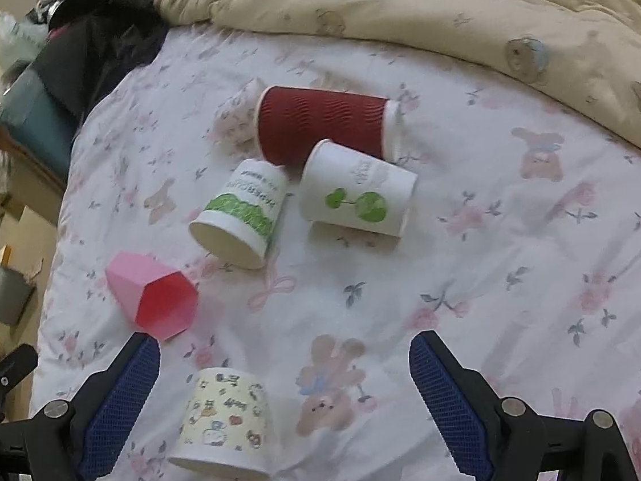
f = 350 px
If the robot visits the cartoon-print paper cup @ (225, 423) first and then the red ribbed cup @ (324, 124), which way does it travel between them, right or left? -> right
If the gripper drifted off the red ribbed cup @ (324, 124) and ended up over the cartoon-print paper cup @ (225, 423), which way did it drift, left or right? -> left
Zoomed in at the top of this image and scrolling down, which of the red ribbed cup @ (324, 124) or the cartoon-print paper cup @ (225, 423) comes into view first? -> the red ribbed cup
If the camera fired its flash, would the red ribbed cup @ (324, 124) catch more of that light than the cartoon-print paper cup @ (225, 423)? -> no
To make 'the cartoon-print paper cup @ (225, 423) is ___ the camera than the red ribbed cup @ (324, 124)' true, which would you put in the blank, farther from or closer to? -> closer to
